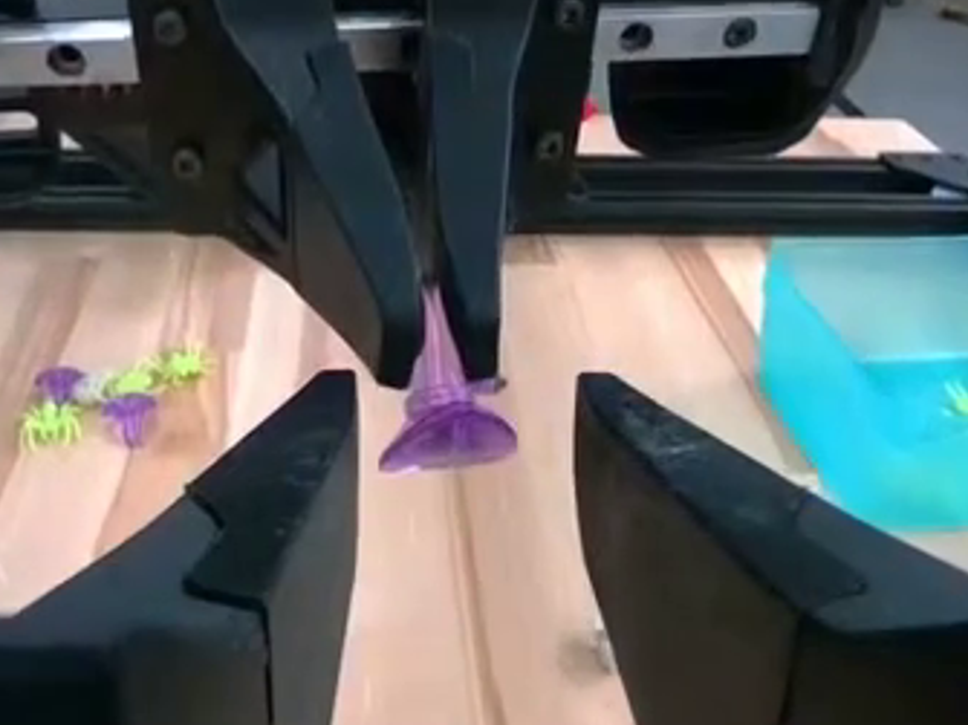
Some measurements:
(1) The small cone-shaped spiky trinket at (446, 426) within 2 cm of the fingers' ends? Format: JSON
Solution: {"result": true}
